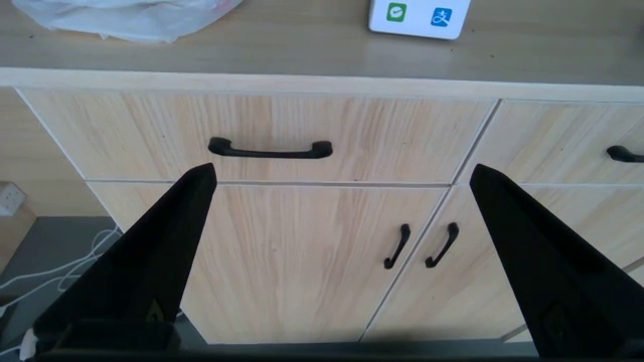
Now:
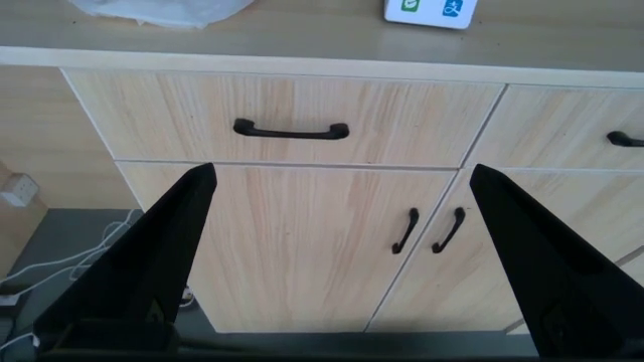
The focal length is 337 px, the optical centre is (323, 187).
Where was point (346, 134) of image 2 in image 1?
[330, 152]
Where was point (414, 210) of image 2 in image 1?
[405, 226]
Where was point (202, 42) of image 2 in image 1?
[171, 58]
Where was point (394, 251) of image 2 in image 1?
[387, 266]
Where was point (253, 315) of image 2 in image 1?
[244, 327]
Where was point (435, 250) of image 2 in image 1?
[428, 265]
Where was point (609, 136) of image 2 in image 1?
[609, 150]
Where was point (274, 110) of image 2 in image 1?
[251, 128]
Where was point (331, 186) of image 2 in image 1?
[317, 203]
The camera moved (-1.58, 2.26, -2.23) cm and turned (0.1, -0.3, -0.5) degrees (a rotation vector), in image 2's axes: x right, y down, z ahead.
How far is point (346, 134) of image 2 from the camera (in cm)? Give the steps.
Match in image 1: (330, 152)
Lens distortion: small
Without the rotation = (330, 152) rotated by (-0.1, 0.3, 0.5) degrees = (332, 153)
Disparity in y = 153 - 134 = 19 px
Pixels from centre = 153 - 187 = -34 px
Depth = (focal length * move down - pixels from centre * move ahead) / disparity = (337 * 2.26 - (-34) * (-2.23)) / 19 = (761.62 - 75.82) / 19 = 685.8 / 19 = 36.1 cm
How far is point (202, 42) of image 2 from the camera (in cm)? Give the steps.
Match in image 1: (171, 58)
Lens distortion: small
Without the rotation = (171, 58) rotated by (-0.1, 0.3, 0.5) degrees = (174, 58)
Disparity in x = 174 - 202 = -28 px
Pixels from centre = 174 - 323 = -149 px
Depth = (focal length * move right - pixels from centre * move ahead) / disparity = (337 * (-1.58) - (-149) * (-2.23)) / (-28) = (-532.46 - 332.27) / (-28) = -864.73 / (-28) = 30.9 cm
